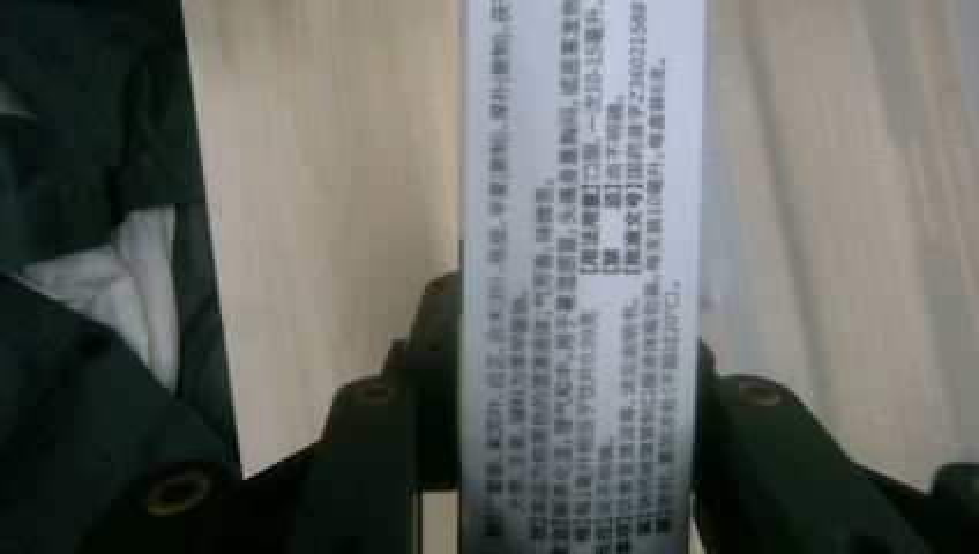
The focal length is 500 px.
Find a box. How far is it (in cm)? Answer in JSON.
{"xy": [585, 174], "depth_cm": 6.5}
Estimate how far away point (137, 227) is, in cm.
33.0
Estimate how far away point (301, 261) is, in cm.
25.9
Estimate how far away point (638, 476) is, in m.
0.07
